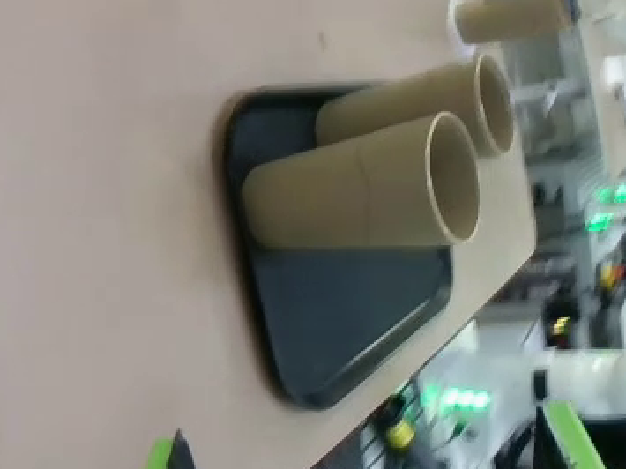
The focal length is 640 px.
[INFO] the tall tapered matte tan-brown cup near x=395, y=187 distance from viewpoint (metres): 0.384
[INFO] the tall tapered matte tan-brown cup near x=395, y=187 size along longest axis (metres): 0.167
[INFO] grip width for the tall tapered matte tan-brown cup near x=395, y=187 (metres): 0.074
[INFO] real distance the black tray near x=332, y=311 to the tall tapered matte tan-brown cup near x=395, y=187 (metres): 0.195
